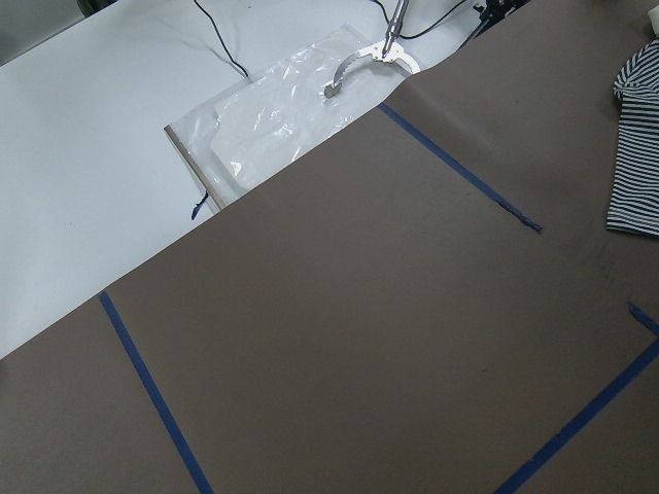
1. How far off is point (x=211, y=432) from whoever took this picture?
(A) 44.5 centimetres (B) 14.8 centimetres (C) 25.7 centimetres (D) 77.1 centimetres
A
2. How far off is point (x=323, y=55) from whoever took this picture?
(A) 82.2 centimetres (B) 39.2 centimetres (C) 172.4 centimetres (D) 361.5 centimetres
A
3. How far off is point (x=488, y=67) from whoever took this picture?
(A) 14.2 centimetres (B) 29.5 centimetres (C) 61.4 centimetres (D) 127.8 centimetres
C
4. How far off is point (x=592, y=372) from whoever took this picture?
(A) 11.9 centimetres (B) 42.5 centimetres (C) 22.4 centimetres (D) 80.4 centimetres
B
